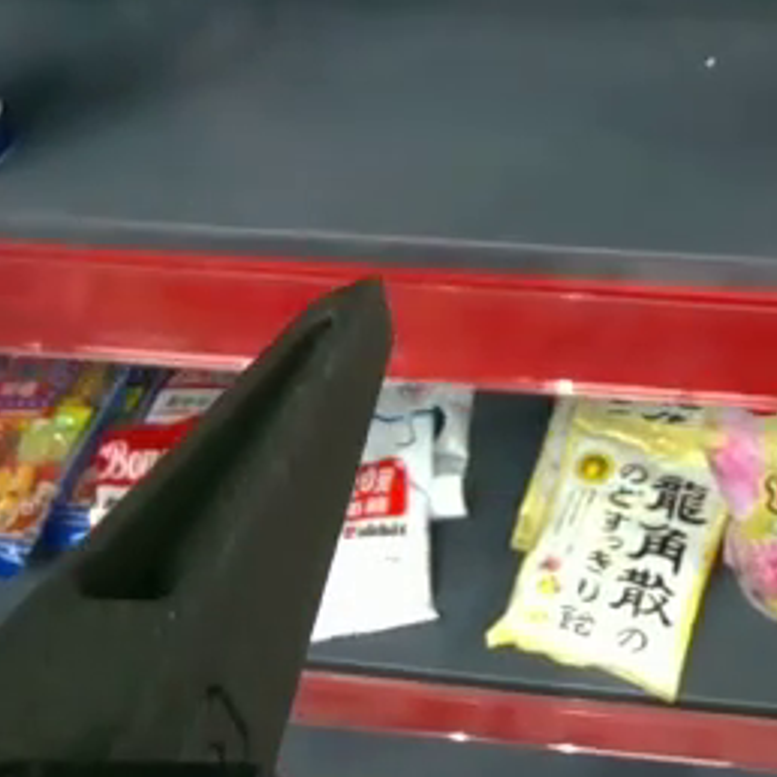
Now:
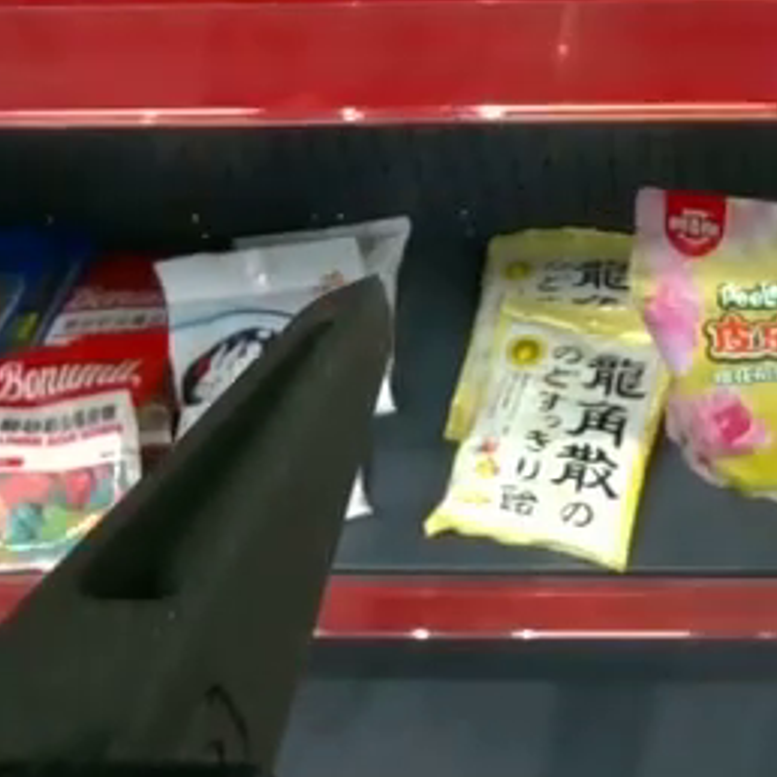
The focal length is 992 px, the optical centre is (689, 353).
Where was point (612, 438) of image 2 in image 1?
[671, 564]
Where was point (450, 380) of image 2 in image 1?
[519, 488]
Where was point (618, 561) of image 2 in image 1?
[669, 691]
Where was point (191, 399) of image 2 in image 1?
hidden
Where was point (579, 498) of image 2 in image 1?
[635, 624]
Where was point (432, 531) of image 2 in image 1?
[492, 644]
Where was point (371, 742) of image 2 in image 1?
out of view
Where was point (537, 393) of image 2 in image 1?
[602, 511]
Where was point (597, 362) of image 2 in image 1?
[662, 483]
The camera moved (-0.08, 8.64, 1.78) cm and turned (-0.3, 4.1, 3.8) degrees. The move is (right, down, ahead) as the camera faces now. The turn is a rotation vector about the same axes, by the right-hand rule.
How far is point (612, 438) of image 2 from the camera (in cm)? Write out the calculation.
Same point in image 1: (671, 564)
Lens distortion: small
Corrected for the turn = (671, 564) rotated by (0.3, -4.1, -3.8) degrees = (614, 562)
Shift in y = 562 - 438 = 124 px
Pixels from centre = 562 - 353 = 209 px
Depth = (focal length × move down - pixels from centre × move ahead) / shift = (992 × 8.64 - 209 × 1.78) / 124 = (8570.88 - 372.02) / 124 = 8198.86 / 124 = 66.1 cm
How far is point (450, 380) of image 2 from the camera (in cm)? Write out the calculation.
Same point in image 1: (519, 488)
Lens distortion: small
Corrected for the turn = (519, 488) rotated by (0.3, -4.1, -3.8) degrees = (454, 498)
Shift in y = 498 - 380 = 118 px
Pixels from centre = 498 - 353 = 145 px
Depth = (focal length × move down - pixels from centre × move ahead) / shift = (992 × 8.64 - 145 × 1.78) / 118 = (8570.88 - 258.1) / 118 = 8312.78 / 118 = 70.4 cm
